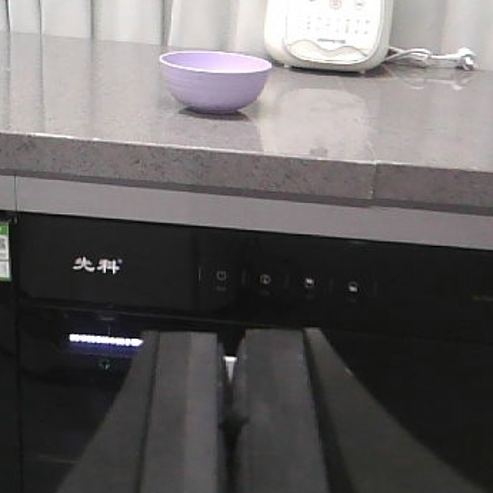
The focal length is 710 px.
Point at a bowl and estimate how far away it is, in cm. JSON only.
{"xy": [217, 80], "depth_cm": 77.4}
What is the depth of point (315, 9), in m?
1.08
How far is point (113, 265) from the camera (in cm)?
75.6
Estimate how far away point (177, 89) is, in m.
0.80
